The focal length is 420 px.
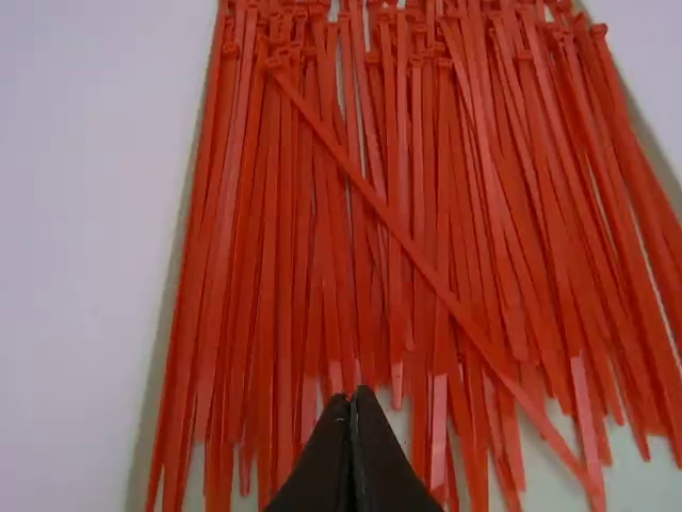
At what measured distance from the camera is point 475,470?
159mm

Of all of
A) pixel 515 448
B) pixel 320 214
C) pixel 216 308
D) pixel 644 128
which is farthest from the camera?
pixel 644 128

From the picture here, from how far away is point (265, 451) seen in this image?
16.0 cm

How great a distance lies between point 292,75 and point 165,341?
172 mm

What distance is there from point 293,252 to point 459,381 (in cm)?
9.6

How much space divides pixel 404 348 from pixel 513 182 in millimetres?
110

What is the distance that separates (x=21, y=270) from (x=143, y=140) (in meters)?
0.094

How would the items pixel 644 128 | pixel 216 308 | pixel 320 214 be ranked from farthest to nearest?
pixel 644 128, pixel 320 214, pixel 216 308

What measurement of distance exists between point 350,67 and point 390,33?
0.049m

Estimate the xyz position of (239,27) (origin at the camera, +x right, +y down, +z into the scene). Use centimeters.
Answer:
(-7.3, -15.4, 27.3)

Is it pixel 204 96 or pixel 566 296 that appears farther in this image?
pixel 204 96

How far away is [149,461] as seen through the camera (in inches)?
6.27

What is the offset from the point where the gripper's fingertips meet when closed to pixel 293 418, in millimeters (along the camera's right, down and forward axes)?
(-23, 29, 72)

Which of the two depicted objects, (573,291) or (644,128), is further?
(644,128)

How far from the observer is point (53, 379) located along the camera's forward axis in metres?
0.176

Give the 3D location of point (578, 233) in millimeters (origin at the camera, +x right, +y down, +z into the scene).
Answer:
(116, -14, 210)

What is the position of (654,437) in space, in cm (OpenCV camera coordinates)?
(12.4, 7.3, 16.8)

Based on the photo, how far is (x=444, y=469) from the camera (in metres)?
0.159

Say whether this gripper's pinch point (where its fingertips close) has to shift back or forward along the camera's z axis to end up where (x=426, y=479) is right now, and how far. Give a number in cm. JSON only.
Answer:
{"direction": "forward", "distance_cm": 6.3}

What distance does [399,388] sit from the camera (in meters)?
0.172

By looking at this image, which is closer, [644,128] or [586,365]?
[586,365]

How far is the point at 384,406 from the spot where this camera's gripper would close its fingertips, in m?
0.081

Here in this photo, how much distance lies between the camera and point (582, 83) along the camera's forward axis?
0.261 m

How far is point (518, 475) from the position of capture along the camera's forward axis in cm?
16.0

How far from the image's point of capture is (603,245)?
0.685 feet

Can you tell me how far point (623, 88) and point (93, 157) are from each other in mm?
333

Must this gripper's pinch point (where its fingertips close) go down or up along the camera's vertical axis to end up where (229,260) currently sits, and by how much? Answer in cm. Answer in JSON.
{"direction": "up", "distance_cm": 3.4}
